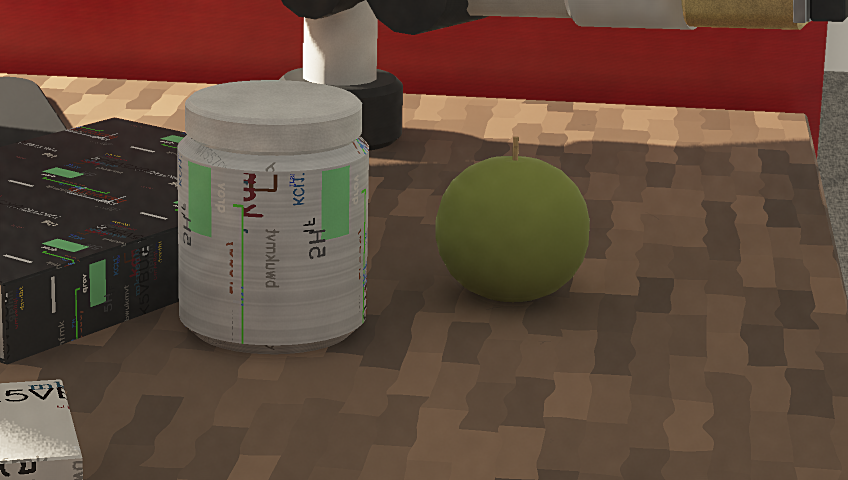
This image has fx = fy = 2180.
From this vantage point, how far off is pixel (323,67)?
approx. 46.7 inches
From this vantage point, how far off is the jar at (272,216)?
approx. 33.7 inches
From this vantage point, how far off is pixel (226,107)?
approx. 34.1 inches
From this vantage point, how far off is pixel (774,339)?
approx. 35.9 inches
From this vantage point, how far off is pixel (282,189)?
approx. 33.6 inches
